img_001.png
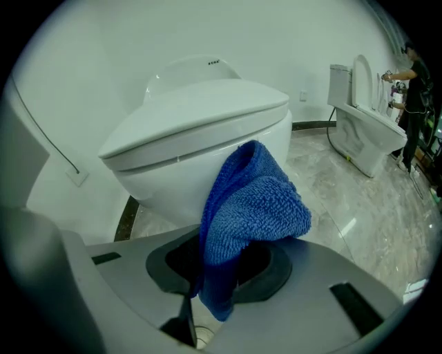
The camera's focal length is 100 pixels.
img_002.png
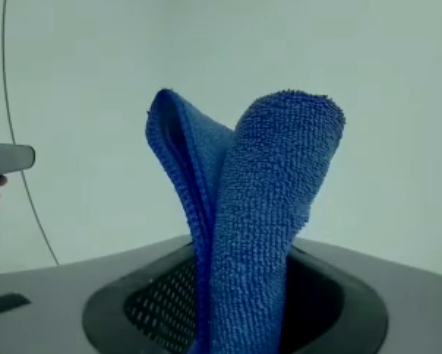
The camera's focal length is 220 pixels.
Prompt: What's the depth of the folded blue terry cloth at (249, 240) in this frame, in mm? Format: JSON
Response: {"result_mm": 76}

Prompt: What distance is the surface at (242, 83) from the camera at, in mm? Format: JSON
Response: {"result_mm": 947}

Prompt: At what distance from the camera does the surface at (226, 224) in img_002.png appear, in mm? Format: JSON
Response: {"result_mm": 80}

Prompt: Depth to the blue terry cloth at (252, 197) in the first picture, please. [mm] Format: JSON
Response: {"result_mm": 68}

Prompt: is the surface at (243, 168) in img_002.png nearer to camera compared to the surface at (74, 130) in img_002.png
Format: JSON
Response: {"result": true}

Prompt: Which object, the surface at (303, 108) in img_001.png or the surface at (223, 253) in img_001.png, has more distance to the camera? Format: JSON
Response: {"result": "surface at (303, 108) in img_001.png"}

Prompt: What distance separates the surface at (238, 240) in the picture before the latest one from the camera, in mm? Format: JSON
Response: {"result_mm": 63}

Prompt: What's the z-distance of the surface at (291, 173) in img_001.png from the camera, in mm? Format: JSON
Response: {"result_mm": 568}

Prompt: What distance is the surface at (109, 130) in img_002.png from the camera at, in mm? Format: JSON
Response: {"result_mm": 836}

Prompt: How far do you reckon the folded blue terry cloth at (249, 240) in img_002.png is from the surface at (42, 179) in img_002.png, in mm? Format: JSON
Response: {"result_mm": 791}

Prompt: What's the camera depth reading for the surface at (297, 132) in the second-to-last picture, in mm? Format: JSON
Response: {"result_mm": 917}

